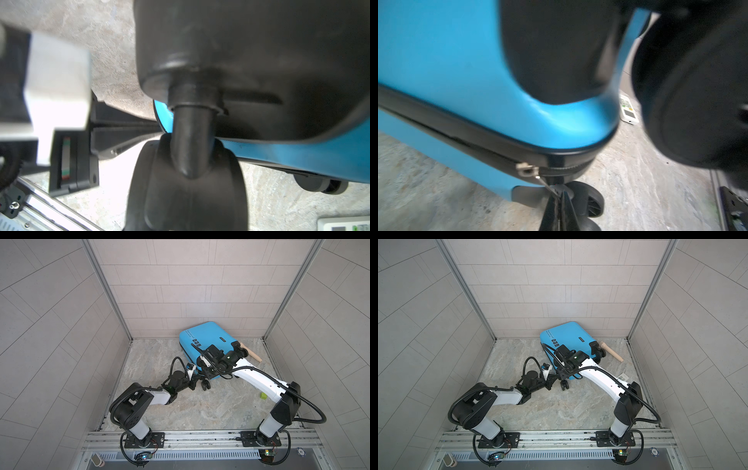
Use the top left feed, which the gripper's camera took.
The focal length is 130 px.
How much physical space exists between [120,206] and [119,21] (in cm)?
37.5

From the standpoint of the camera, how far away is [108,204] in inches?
11.52

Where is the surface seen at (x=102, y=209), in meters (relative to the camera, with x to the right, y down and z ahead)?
(-0.172, 0.181, 0.294)

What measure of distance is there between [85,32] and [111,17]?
61 mm

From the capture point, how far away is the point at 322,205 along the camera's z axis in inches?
10.69

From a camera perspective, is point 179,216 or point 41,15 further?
point 41,15

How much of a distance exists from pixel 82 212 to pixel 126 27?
395mm

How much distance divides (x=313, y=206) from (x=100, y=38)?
1.831ft

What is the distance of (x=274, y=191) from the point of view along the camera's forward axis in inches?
10.79

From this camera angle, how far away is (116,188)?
0.290 m

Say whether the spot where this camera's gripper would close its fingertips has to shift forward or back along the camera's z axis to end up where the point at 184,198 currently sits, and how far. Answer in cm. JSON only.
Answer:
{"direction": "back", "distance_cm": 4.5}

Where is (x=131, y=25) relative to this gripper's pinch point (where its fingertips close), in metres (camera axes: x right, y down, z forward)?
(-0.097, -0.241, 0.175)

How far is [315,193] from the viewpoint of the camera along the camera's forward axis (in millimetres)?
271

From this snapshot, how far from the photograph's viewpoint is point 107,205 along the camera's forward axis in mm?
293

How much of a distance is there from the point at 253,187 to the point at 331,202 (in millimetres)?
163

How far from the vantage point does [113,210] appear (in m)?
0.293

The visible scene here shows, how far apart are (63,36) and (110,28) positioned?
104 millimetres

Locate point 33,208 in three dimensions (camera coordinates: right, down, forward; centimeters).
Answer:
(-33.7, 18.4, 30.0)

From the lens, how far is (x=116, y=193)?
0.953ft

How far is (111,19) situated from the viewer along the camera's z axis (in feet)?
0.885

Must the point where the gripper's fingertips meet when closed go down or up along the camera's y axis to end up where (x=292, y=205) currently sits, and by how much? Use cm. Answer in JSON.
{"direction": "down", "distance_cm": 11.1}

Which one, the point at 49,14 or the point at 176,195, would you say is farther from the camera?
the point at 49,14

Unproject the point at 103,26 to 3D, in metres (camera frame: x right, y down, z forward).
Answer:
(-0.156, -0.191, 0.271)

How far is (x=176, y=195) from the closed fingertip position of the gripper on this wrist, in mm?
51
